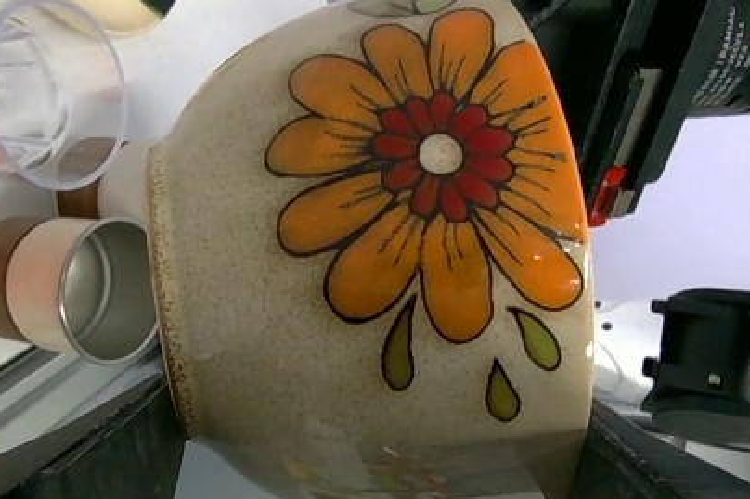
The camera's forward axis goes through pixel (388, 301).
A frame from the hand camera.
Query: Estimate the position of the orange flower with respect to the gripper's fingertips: three numbers x, y, z in cm, camera axes x forward, y left, z up.
Result: (-4.2, -1.3, 4.2)
Query: With x forward, y left, z up as the camera axes, give the position of the cream brown-banded cup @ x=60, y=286 relative to the gripper's fingertips in cm.
Result: (19.8, 15.2, 2.5)
